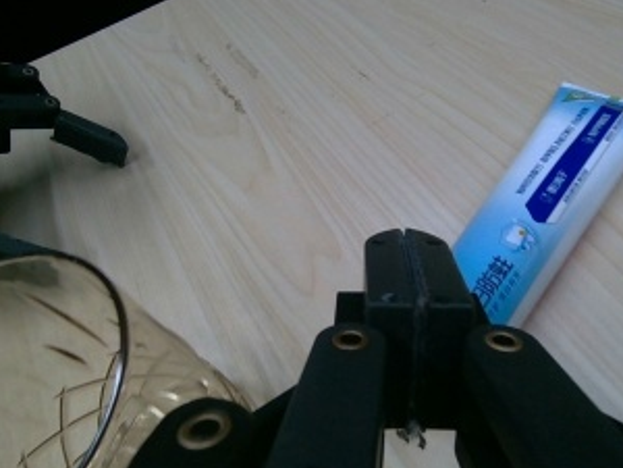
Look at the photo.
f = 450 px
depth to the spot at column 572, row 333 (cm): 17.5
depth to the spot at column 609, row 117 (cm): 21.1
depth to the spot at column 484, row 82 (cm): 26.9
depth to the spot at column 202, row 321 (cm): 22.4
depth to the spot at column 526, row 42 (cm): 28.0
